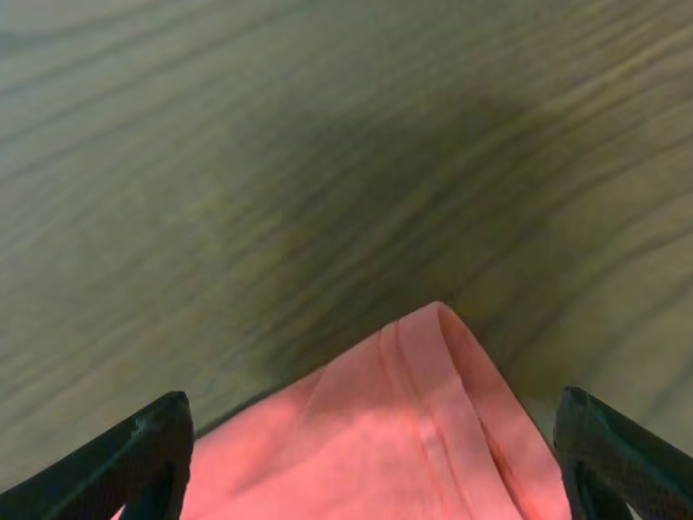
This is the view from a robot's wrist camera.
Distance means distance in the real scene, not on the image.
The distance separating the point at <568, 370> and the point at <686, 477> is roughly 2.9 inches.
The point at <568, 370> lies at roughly 5.1 inches from the camera.
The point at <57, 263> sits 6.9 inches from the camera.
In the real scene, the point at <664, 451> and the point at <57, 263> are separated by 7.4 inches, point to point.
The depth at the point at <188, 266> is 6.4 inches.
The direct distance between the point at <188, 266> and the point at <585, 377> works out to 5.1 inches.
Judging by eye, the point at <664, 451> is 2.6 inches from the camera.
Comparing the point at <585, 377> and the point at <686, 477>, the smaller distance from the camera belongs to the point at <686, 477>.
